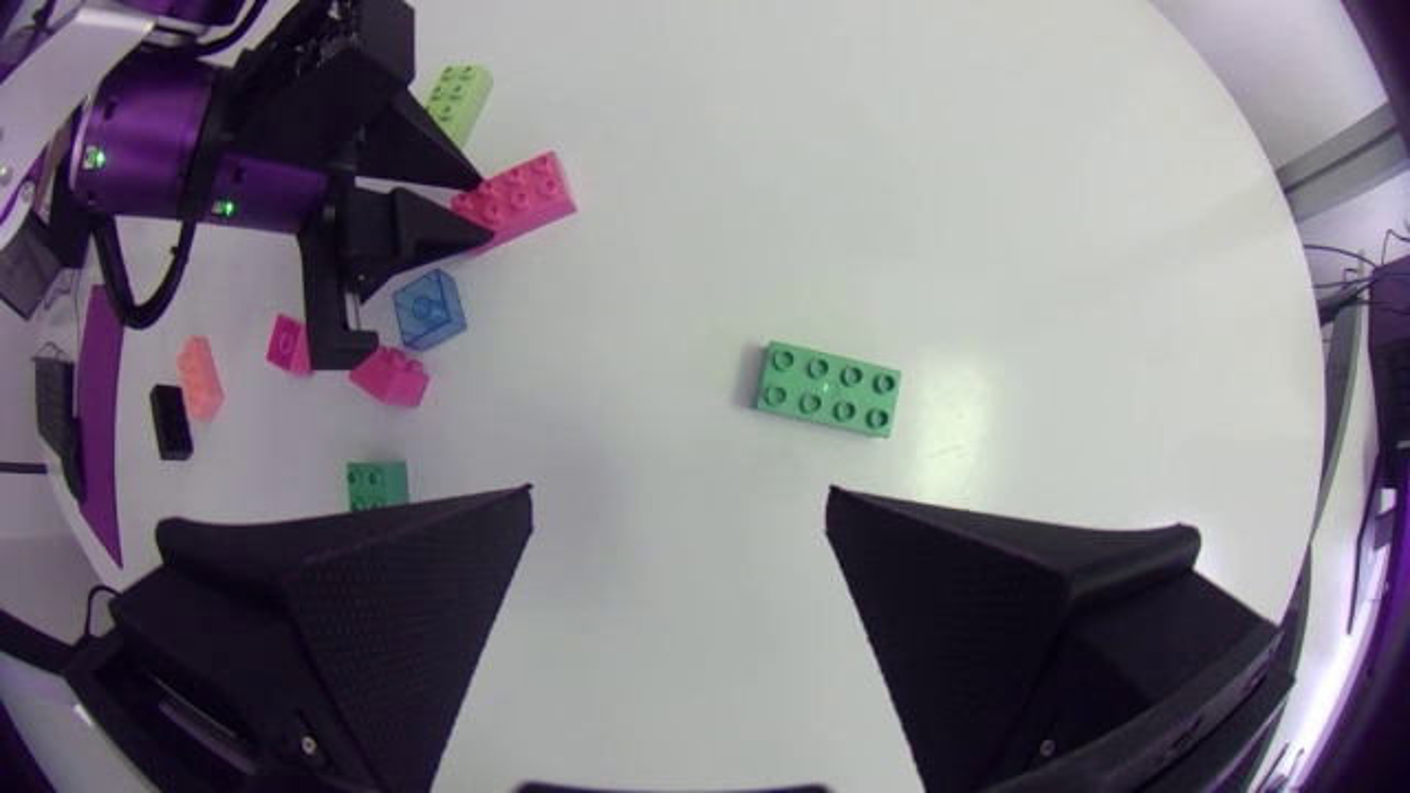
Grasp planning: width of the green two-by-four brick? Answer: 0.031 meters
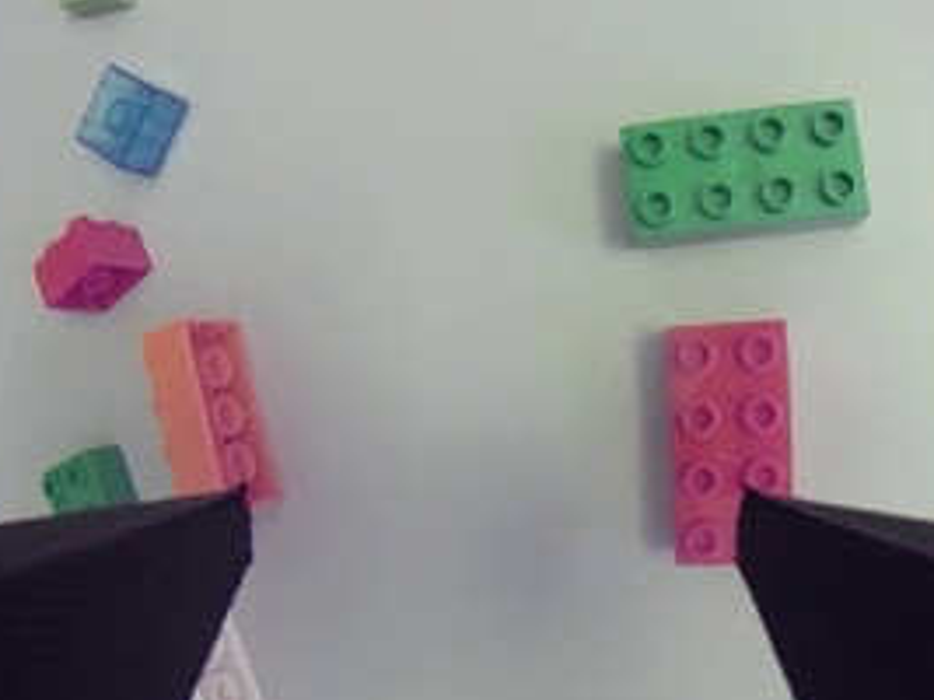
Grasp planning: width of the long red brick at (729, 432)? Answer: 0.032 meters
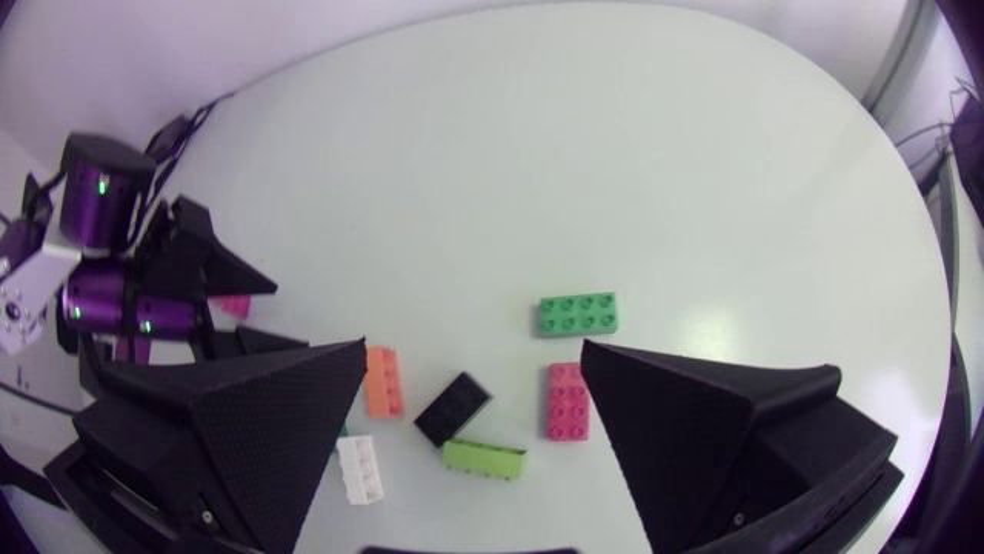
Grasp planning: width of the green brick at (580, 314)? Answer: 0.032 meters
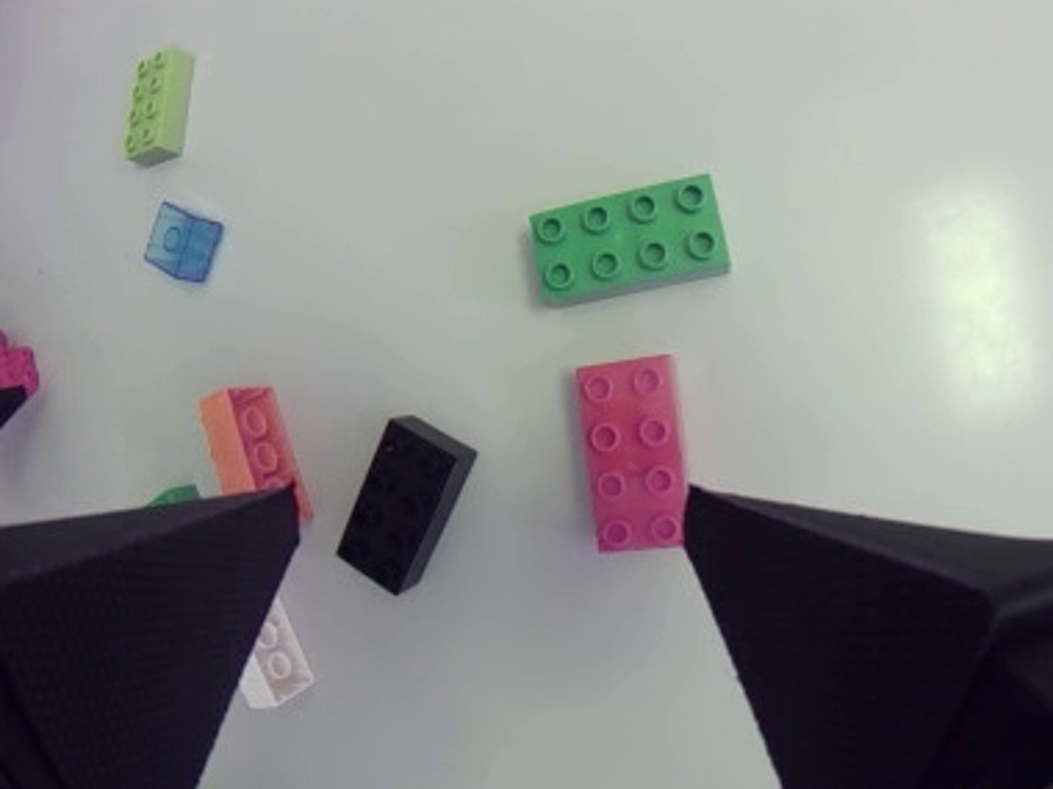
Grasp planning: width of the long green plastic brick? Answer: 0.032 meters
